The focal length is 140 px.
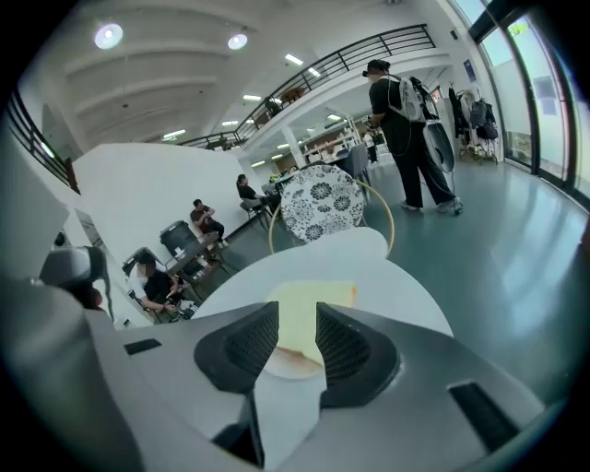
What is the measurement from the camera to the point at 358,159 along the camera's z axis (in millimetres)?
1689

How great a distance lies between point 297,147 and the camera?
3.97 meters

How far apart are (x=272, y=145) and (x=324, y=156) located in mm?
2240

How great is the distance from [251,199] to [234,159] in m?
2.15

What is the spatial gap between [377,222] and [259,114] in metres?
5.29

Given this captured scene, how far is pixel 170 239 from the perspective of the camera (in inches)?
76.00

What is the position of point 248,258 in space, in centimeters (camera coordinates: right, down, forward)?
(-77.4, 37.4, 218.6)

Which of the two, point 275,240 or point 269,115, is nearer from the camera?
point 275,240

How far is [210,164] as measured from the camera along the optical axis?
313.4 centimetres

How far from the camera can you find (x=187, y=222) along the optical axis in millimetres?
2513

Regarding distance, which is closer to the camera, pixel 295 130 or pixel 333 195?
pixel 333 195

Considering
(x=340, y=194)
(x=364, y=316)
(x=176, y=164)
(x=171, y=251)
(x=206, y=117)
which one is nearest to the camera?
(x=364, y=316)

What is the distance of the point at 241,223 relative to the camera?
3.61 m

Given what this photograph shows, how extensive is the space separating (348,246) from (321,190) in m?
0.30

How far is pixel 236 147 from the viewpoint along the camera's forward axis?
4.61m

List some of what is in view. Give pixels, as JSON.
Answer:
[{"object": "bread", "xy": [309, 304]}]

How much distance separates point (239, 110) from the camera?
391.2cm

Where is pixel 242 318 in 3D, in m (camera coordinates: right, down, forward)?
(-0.030, 0.047, 0.070)
